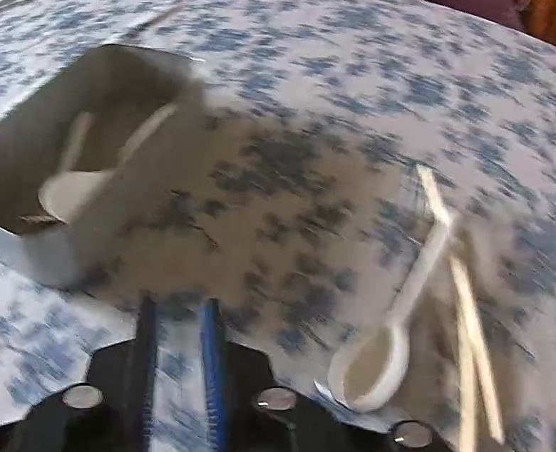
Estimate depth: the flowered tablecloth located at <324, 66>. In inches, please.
about 17.2 in
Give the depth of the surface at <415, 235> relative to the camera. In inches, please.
about 11.9 in
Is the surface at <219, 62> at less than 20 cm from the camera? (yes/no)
no
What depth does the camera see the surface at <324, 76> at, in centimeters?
about 42.3 cm
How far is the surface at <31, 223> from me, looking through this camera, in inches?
about 10.9 in
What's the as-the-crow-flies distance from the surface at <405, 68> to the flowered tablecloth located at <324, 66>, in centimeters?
about 9.4 cm
